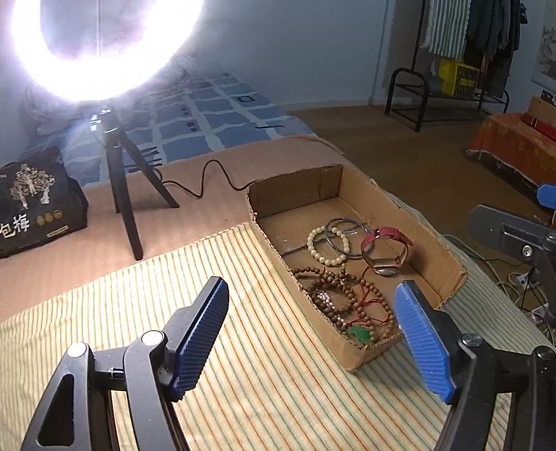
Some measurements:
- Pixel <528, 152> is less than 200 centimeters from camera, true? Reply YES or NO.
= YES
